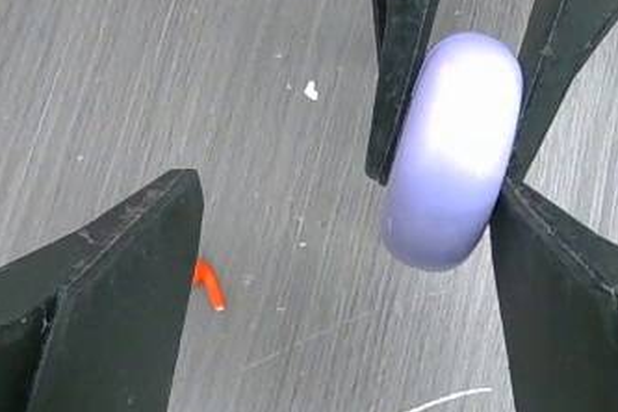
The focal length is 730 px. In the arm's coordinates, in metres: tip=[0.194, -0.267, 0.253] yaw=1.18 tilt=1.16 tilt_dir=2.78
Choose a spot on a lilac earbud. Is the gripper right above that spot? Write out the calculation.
Lilac earbud: pixel (464, 112)
Spot straight below the gripper: (374, 265)
Error right in the picture ≈ 0.024 m
Error up in the picture ≈ 0.010 m
Picture right, in the arm's axes = (cos(yaw), sin(yaw)) = (cos(1.18), sin(1.18)) = (0.381, 0.925)
Picture up, in the arm's axes = (-sin(yaw), cos(yaw)) = (-0.925, 0.381)
Move = error right × picture right + error up × picture up = 0.024 × (0.381, 0.925) + 0.010 × (-0.925, 0.381) = (0.000, 0.026) m
Target = tip + move = (0.194, -0.267) + (0.000, 0.026) = (0.194, -0.241) m
Length of the move = √(0.000² + 0.026²) = 0.026 m
Lined up (within 0.02 m)? 0.026 ≥ 0.02, so no
